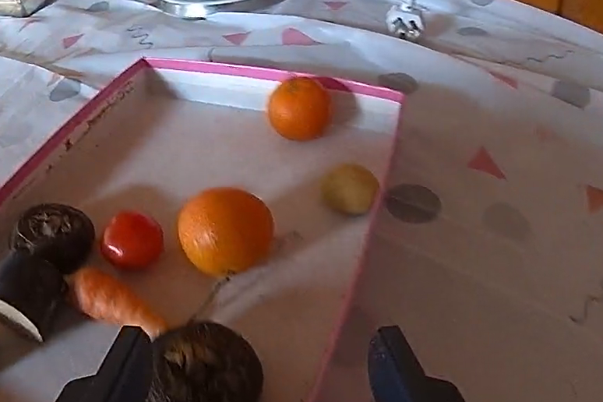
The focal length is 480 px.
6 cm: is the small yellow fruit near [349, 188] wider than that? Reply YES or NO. NO.
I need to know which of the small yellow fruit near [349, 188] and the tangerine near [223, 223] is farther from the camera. The small yellow fruit.
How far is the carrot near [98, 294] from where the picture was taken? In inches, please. About 8 in.
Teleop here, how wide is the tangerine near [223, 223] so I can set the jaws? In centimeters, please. About 4 cm.
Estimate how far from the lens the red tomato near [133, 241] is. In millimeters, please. About 213 mm.
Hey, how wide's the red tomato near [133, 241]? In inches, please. About 1 in.
